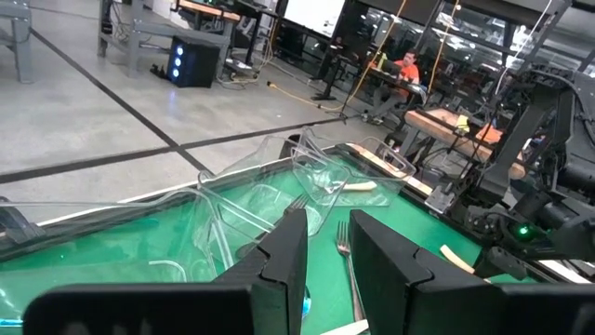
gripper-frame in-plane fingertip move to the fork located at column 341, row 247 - 5.9 centimetres right and 24.6 centimetres down
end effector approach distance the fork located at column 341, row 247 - 34.4 centimetres
